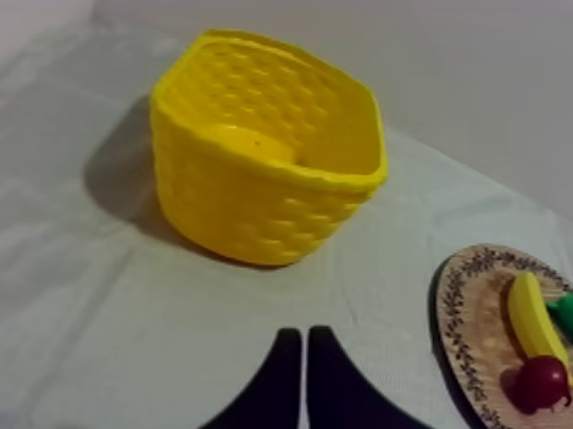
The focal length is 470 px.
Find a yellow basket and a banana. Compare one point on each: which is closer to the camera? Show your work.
Yellow basket: pixel (272, 165), depth ~ 31.4 cm
Banana: pixel (530, 322), depth ~ 43.6 cm
Comparison: 31.4 < 43.6
Closer to the camera: yellow basket
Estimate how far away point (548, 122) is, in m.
0.651
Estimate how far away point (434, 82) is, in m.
0.646
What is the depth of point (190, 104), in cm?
46.3
